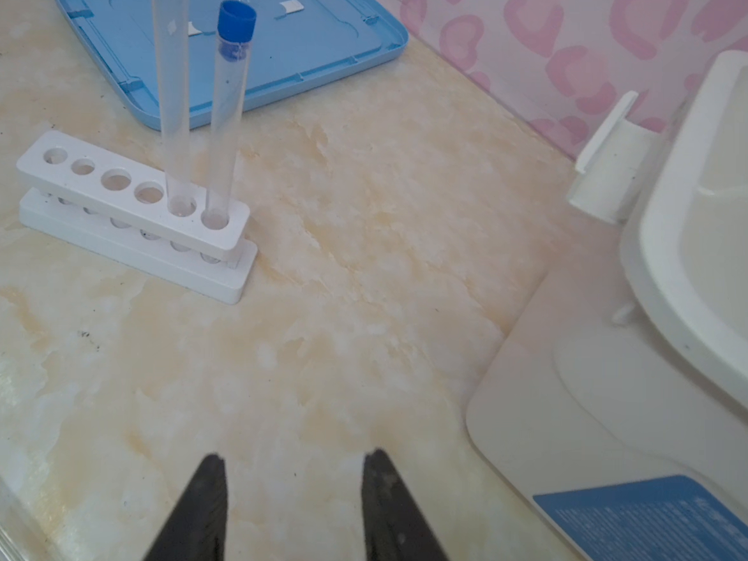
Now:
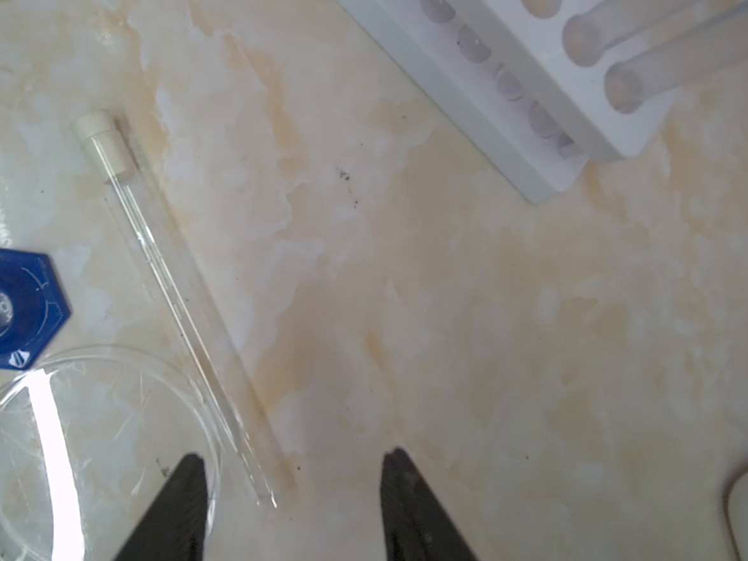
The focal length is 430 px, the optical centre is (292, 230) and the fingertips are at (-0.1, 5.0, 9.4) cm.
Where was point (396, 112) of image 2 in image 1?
[115, 283]
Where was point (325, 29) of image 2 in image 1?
[55, 257]
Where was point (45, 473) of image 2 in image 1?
out of view
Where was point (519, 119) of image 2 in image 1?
[194, 259]
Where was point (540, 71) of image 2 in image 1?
[161, 227]
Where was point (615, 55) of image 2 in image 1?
[202, 204]
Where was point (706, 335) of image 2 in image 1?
[394, 327]
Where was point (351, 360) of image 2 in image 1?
[119, 461]
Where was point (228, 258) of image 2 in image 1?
out of view
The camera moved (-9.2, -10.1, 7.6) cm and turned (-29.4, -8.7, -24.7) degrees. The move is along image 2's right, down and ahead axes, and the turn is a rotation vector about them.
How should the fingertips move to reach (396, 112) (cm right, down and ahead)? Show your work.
Same point in image 1: (115, 283)
Lens distortion: small
Without the rotation = (115, 283) rotated by (29.4, 8.7, 24.7) degrees = (215, -10)
Parallax in x = 215 - 396 = -181 px
Pixels from centre = 215 - 292 = -77 px
Depth = (focal length * move right - pixels from centre * move ahead) / parallax = (430 * (-9.2) - (-77) * 7.6) / (-181) = (-3956 - (-585.2)) / (-181) = -3370.8 / (-181) = 18.6 cm
Right of the camera: about 4.6 cm
Down from the camera: about -4.8 cm
From the fingertips = (right, down, depth) - fingertips = (4.6, -4.8, 18.6) - (-0.1, 5.0, 9.4) = (4.7, -9.8, 9.2) cm
If I closed now, would that point be between the fingertips? no
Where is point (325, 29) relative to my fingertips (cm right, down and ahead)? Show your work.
Same point in image 1: (55, 257)
Lens distortion: small
Without the rotation = (55, 257) rotated by (29.4, 8.7, 24.7) degrees = (164, -68)
Parallax in x = 164 - 325 = -161 px
Pixels from centre = 164 - 292 = -128 px
Depth = (focal length * move right - pixels from centre * move ahead) / parallax = (430 * (-9.2) - (-128) * 7.6) / (-161) = (-3956 - (-972.8)) / (-161) = -2983.2 / (-161) = 18.5 cm
Right of the camera: about 1.4 cm
Down from the camera: about -8.1 cm
From the fingertips = (right, down, depth) - fingertips = (1.4, -8.1, 18.5) - (-0.1, 5.0, 9.4) = (1.5, -13.1, 9.1) cm
If I closed now, would that point be between the fingertips? no
